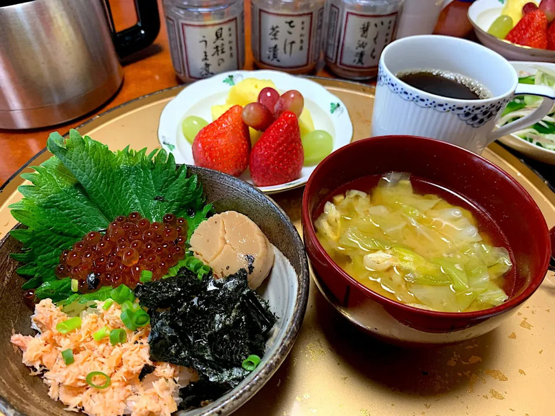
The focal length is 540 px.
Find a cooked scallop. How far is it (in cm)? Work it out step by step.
Location: (233, 247)
Opposite edges: (197, 227), (271, 267)
Apparent size = sqrt((271 - 197)^2 + (267 - 227)^2) = 84 px
Actual size: about 4.0 cm
Depth = focal length * actual size / apparent size = 540 * 4.0 / 84 = 25.7 cm
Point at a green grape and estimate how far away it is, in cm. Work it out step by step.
Location: (317, 146)
Opposite edges: (306, 165), (325, 130)
Apparent size = sqrt((325 - 306)^2 + (165 - 130)^2) = 40 px
Actual size: about 2.4 cm
Depth = focal length * actual size / apparent size = 540 * 2.4 / 40 = 32.4 cm
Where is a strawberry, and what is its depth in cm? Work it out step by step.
Location: (278, 153)
Opposite edges: (265, 185), (293, 112)
Apparent size = sqrt((293 - 265)^2 + (185 - 112)^2) = 78 px
Actual size: about 4.4 cm
Depth = focal length * actual size / apparent size = 540 * 4.4 / 78 = 30.5 cm
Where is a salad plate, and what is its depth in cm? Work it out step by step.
Location: (218, 93)
Opposite edges: (161, 115), (348, 115)
Apparent size = 348 - 161 = 187 px
Actual size: about 12.5 cm
Depth = focal length * actual size / apparent size = 540 * 12.5 / 187 = 36.1 cm
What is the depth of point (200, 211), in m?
0.29
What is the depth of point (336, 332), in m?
0.26
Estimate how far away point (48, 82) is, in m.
0.34
